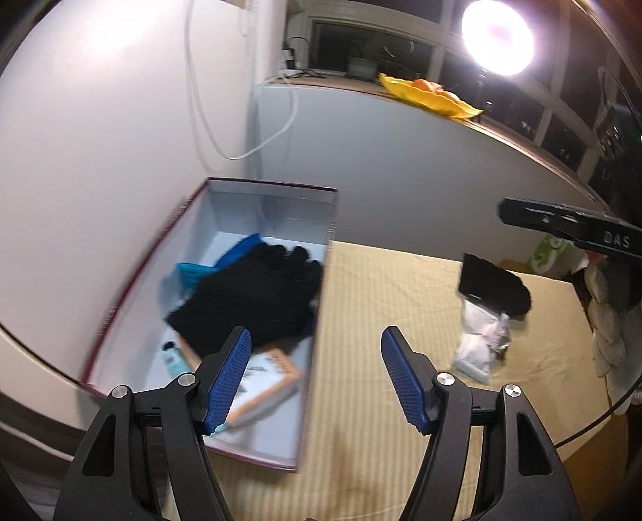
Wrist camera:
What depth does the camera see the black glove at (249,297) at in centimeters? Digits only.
22.9
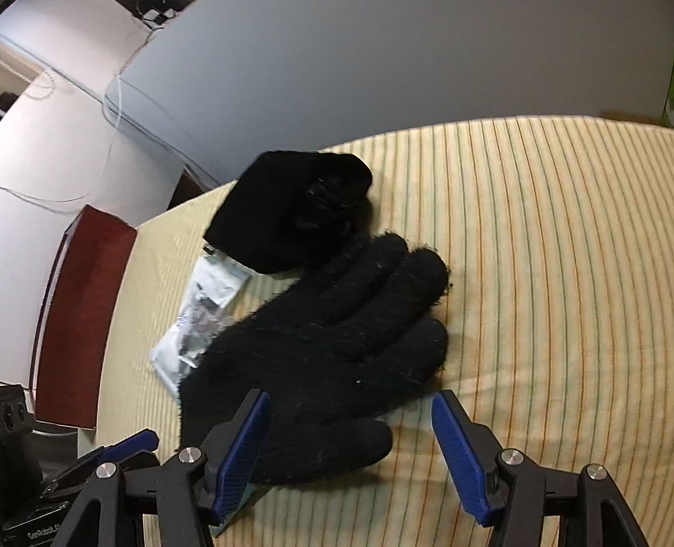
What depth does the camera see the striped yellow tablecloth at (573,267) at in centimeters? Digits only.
12.6
